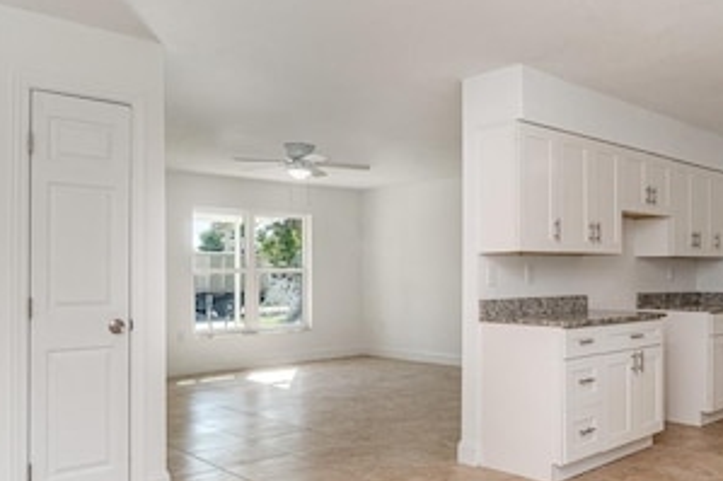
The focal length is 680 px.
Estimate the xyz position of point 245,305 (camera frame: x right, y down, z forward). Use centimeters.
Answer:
(-144, 89, 936)

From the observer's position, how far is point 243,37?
12.7 feet

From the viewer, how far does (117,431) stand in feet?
12.5

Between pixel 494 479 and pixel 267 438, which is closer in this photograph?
pixel 494 479

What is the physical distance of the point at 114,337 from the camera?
3823 millimetres

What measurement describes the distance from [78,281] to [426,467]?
2258 mm

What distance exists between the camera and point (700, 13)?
3.12m

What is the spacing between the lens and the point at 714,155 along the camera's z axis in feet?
18.7

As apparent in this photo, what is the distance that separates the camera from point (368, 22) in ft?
11.6

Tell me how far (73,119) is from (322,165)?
10.8 ft

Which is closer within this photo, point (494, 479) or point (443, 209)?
point (494, 479)

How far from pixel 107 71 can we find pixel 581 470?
11.5ft

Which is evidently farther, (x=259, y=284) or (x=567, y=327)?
(x=259, y=284)

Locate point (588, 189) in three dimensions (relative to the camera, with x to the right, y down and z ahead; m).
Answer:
(1.60, -0.35, 4.52)

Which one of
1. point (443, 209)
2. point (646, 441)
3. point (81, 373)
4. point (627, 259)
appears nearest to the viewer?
point (81, 373)

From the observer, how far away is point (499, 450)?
4.14 meters

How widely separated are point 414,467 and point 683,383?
241 centimetres

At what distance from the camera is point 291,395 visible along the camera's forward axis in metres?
7.08

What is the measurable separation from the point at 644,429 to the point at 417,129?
10.5 feet

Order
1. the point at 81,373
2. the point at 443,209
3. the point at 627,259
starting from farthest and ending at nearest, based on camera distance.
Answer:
the point at 443,209
the point at 627,259
the point at 81,373

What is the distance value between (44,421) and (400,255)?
658 centimetres

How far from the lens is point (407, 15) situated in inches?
134

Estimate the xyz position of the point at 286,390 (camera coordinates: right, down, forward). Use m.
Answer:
(-0.73, 1.61, 7.38)
